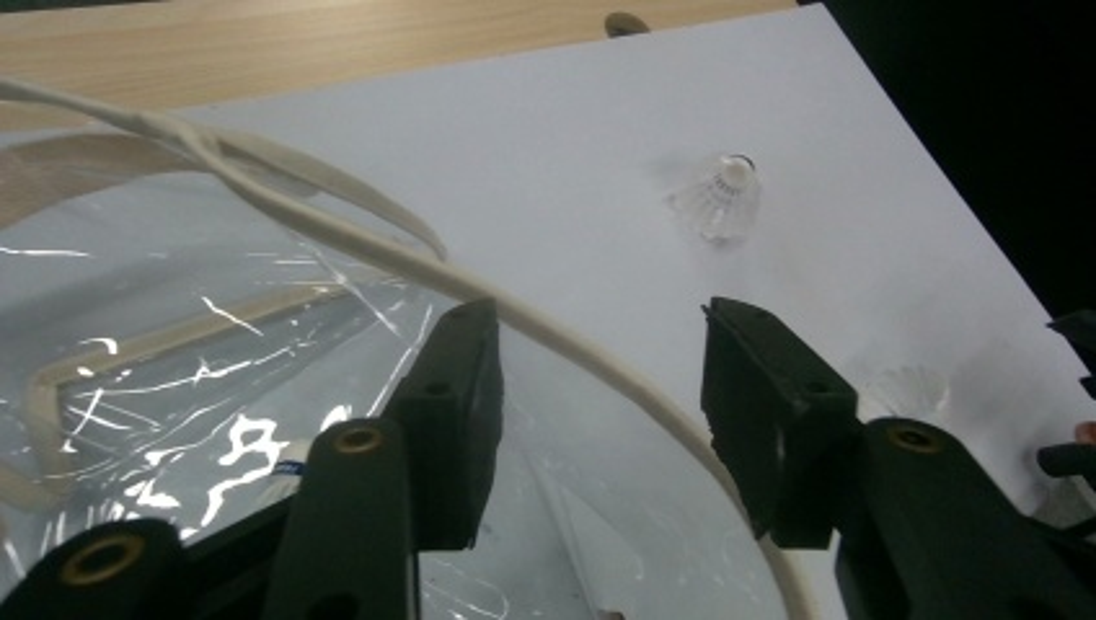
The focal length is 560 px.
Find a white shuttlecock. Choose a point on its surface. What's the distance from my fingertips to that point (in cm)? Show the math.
Where the fingertips would meet: pixel (596, 347), depth ~ 11.4 cm
White shuttlecock: pixel (717, 200), depth ~ 44.2 cm
Ahead = object depth - fingertip depth = 44.2 - 11.4 = 32.8 cm
Right of the fingertips ~ 12.3 cm
Down from the fingertips ~ -9.4 cm
Distance = sqrt(ahead**2 + right**2 + down**2) = sqrt(32.8**2 + 12.3**2 + (-9.4)**2) = 36.3 cm
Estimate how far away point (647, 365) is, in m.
0.370
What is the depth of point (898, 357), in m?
0.450
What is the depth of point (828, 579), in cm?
35.7
